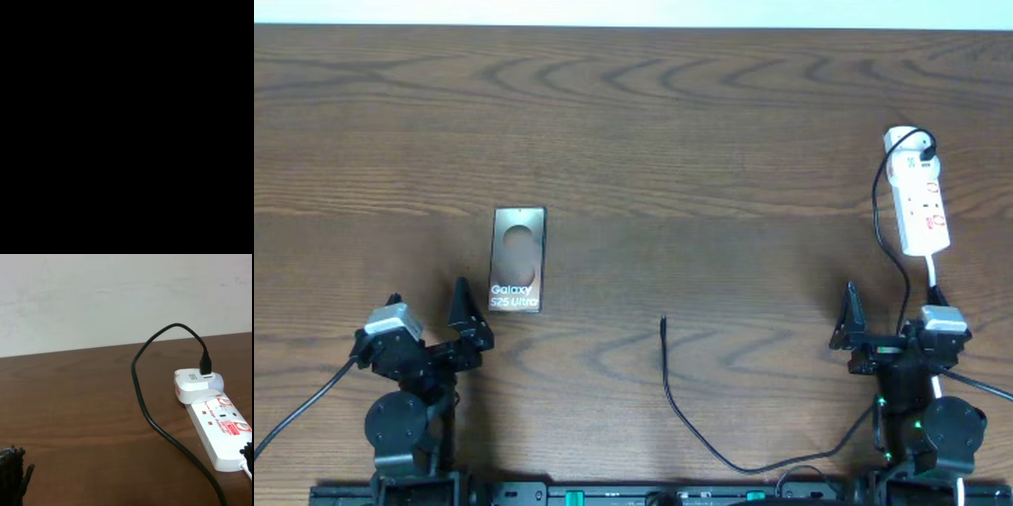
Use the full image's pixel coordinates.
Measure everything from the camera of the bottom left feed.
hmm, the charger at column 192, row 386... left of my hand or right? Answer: right
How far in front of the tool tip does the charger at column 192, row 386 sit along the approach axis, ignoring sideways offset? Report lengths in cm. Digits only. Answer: 23.7
